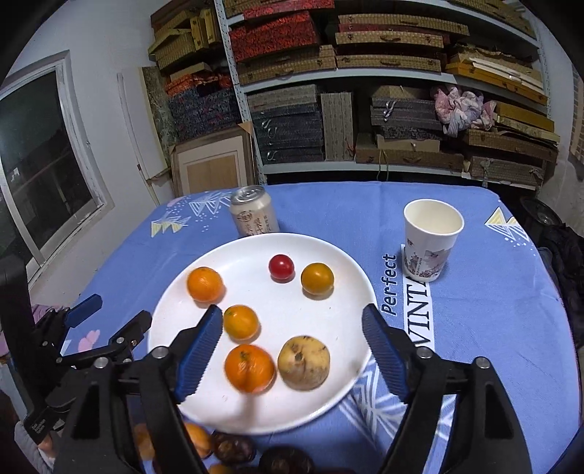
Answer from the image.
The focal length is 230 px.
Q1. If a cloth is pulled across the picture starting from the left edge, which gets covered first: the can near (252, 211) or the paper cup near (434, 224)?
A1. the can

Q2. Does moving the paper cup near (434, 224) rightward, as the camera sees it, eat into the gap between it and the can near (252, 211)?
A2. no

